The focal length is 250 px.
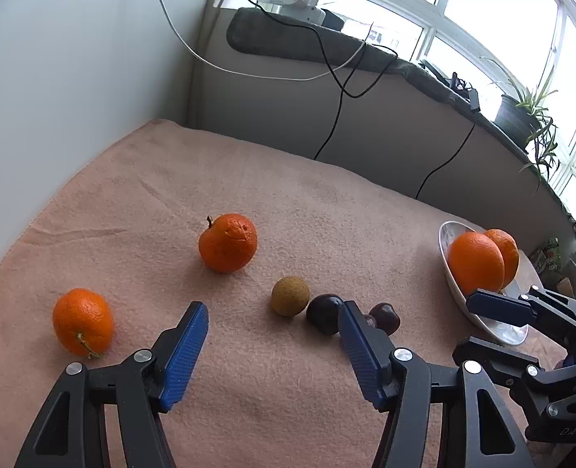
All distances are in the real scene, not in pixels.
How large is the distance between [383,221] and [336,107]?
242 millimetres

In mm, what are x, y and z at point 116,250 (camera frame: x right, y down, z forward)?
(-124, 11, 153)

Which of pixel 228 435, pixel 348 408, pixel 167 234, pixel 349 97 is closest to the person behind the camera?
pixel 228 435

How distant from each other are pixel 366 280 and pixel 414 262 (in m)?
0.077

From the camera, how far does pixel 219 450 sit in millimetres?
88

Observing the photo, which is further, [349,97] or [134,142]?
[349,97]

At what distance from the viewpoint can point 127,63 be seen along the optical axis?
0.618 ft

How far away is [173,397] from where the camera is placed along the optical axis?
6.3 cm

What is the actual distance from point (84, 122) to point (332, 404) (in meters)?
0.303

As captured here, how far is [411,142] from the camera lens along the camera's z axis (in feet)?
1.403

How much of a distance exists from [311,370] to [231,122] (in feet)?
1.433

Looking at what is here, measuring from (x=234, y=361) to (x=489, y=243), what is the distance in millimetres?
253

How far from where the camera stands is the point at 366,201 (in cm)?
29.5

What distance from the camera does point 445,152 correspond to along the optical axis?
17.00 inches

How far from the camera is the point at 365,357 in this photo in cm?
8.1

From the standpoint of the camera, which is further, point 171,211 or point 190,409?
point 171,211

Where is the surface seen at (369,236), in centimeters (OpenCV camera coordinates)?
(8.4, 0.2, 25.2)

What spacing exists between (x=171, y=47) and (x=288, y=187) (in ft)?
0.897

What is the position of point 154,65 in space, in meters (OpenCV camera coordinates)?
(-0.171, -0.225, 0.243)

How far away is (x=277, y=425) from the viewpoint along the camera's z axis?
0.107m

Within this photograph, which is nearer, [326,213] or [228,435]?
[228,435]

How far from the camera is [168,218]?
19.0 centimetres

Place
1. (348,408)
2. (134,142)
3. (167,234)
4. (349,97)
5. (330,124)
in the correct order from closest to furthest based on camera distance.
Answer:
(348,408) < (167,234) < (134,142) < (349,97) < (330,124)
